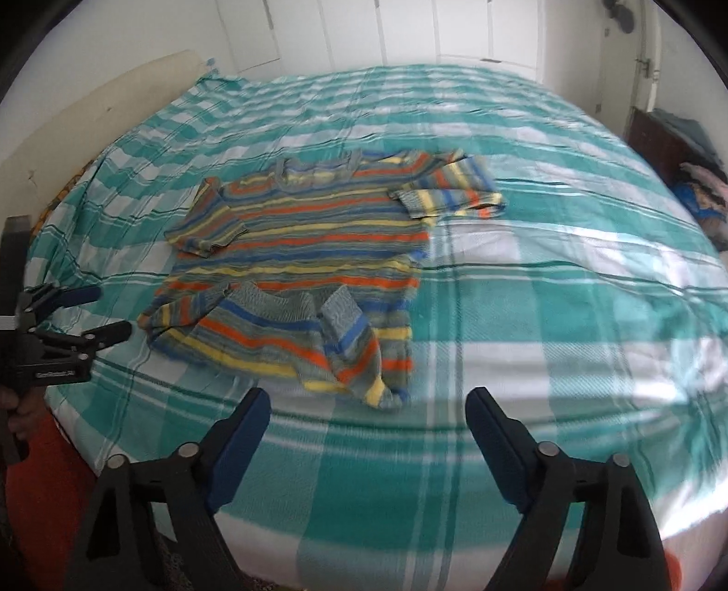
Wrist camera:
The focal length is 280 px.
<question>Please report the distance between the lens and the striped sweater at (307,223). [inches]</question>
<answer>14.3 in</answer>
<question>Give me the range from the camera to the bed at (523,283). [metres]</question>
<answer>0.249 m</answer>
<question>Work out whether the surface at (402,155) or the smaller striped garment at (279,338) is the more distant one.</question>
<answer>the surface at (402,155)</answer>
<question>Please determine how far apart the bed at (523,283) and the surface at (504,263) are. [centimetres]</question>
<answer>3.1 cm</answer>
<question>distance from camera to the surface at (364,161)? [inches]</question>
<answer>17.4 in</answer>
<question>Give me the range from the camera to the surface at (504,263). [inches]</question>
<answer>10.6 in</answer>
